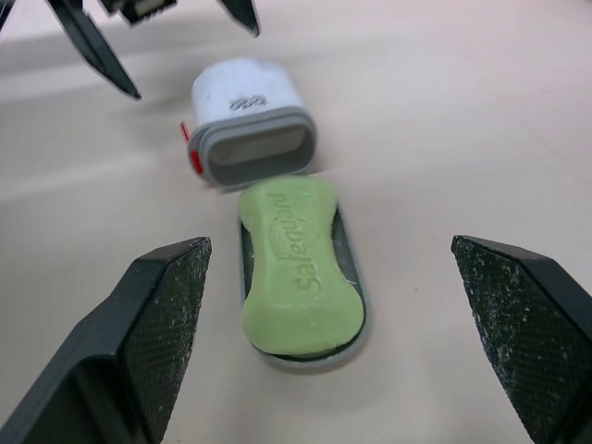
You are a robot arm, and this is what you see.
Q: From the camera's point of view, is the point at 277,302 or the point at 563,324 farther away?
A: The point at 277,302 is the farther one.
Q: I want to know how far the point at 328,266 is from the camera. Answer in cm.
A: About 14.9 cm.
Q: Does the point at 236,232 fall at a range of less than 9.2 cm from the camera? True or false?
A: False.
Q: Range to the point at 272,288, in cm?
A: The camera is 14.1 cm from the point at 272,288.
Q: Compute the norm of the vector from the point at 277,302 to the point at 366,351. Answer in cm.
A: Approximately 4.6 cm.
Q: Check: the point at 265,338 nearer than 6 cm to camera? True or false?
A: False.
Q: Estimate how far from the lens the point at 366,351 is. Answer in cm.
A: Close to 15.1 cm.
